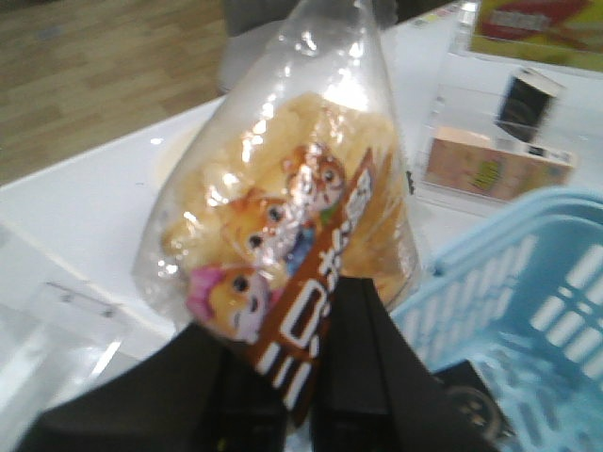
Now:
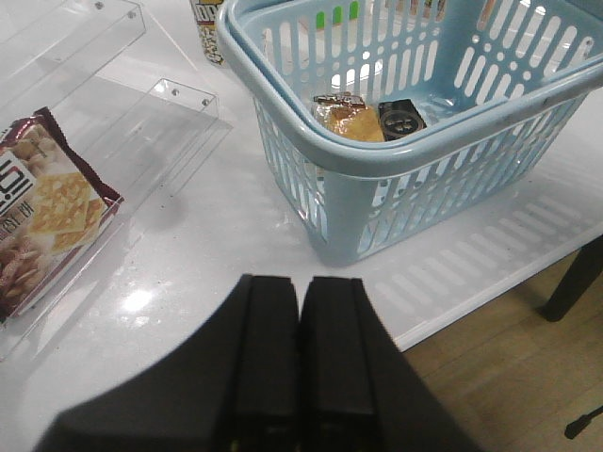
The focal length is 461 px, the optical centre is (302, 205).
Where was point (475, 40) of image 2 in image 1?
[565, 294]
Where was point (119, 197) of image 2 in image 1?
out of view
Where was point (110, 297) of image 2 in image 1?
out of view
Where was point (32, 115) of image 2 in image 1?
out of view
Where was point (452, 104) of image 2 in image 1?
[532, 346]
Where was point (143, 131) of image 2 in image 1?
hidden
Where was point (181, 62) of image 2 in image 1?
hidden
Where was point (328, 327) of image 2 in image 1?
on the gripper
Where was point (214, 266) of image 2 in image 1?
out of view
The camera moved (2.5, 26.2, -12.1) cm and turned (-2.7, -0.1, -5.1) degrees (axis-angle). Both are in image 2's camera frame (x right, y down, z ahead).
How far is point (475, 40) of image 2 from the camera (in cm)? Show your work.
In image 1: (565, 294)
Lens distortion: small
Without the rotation = (565, 294) rotated by (2.7, 0.1, 5.1) degrees = (556, 295)
Parallax in y = 295 - 40 = 255 px
Pixels from centre = 295 - 205 = 90 px
Depth = (focal length * move down - pixels from centre * move ahead) / parallax = (461 * 26.2 - 90 * (-12.1)) / 255 = (12078.2 - (-1089)) / 255 = 13167.2 / 255 = 51.6 cm
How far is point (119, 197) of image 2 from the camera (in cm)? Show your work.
In image 1: out of view, so can't triangulate
Depth ≈ 47.7 cm
